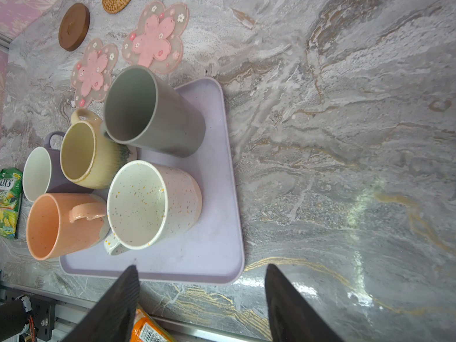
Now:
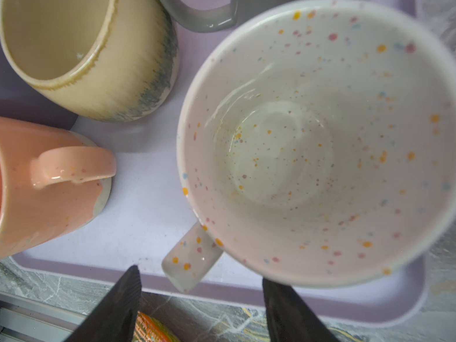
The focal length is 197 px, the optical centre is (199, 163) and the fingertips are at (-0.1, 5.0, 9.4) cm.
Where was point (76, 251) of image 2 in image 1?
[94, 261]
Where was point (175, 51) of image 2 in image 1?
[128, 155]
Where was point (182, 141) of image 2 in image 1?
[109, 198]
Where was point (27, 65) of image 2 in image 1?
[69, 173]
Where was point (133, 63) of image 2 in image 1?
[105, 168]
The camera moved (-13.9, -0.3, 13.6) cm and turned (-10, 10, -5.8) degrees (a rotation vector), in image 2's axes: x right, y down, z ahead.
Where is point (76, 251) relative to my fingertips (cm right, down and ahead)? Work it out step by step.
In image 1: (94, 261)
Lens distortion: small, but non-square pixels can throw off triangulation
Depth ≈ 21.1 cm
Right of the camera ≈ -13.2 cm
Down from the camera ≈ 8.8 cm
From the fingertips = (right, down, depth) − fingertips = (-13.2, 8.8, 21.1) − (-0.1, 5.0, 9.4) = (-13.1, 3.8, 11.7) cm
Would closing now pinch that exact spot? no
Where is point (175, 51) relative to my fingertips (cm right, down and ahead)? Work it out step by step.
In image 1: (128, 155)
Lens distortion: small
With the camera's turn undone = (128, 155) rotated by (10, -10, 5.8) degrees = (87, 108)
Disparity in x = 87 − 175 = -88 px
Pixels from centre = 87 − 199 = -112 px
Depth = (focal length × move right − pixels from centre × move ahead) ÷ disparity = (197 × (-13.9) − (-112) × 13.6) ÷ (-88) = (-2738.3 − (-1523.2)) ÷ (-88) = -1215.1 ÷ (-88) = 13.8 cm
Right of the camera ≈ -1.7 cm
Down from the camera ≈ -7.3 cm
From the fingertips = (right, down, depth) − fingertips = (-1.7, -7.3, 13.8) − (-0.1, 5.0, 9.4) = (-1.6, -12.3, 4.4) cm
Would closing now pinch that exact spot? no
